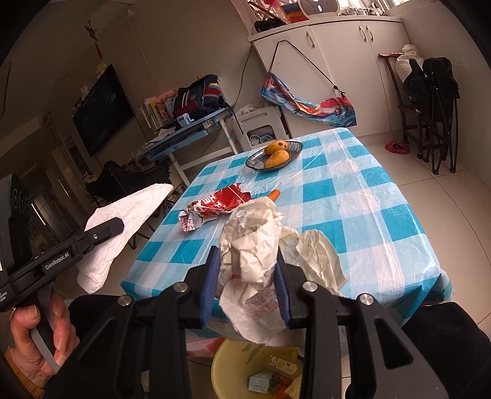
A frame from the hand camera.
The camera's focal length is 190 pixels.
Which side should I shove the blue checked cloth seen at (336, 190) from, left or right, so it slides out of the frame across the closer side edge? left
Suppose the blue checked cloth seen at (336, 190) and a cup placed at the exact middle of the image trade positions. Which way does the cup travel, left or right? right
